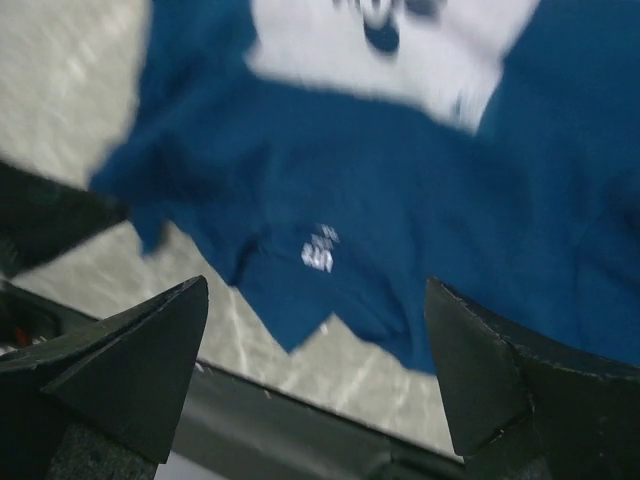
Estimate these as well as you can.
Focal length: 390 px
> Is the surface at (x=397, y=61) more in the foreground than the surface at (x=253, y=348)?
yes
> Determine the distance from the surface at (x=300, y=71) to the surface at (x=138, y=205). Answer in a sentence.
My estimate is 19.8 cm.
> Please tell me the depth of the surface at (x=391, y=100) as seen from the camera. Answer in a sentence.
The surface at (x=391, y=100) sits about 26.4 cm away.
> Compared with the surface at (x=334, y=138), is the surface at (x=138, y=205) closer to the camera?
no
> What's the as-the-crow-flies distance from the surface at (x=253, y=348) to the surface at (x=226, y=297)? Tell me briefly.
5.2 cm
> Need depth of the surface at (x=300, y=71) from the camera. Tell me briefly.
Around 28.7 cm.
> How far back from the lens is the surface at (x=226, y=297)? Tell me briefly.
Depth: 35.6 cm.
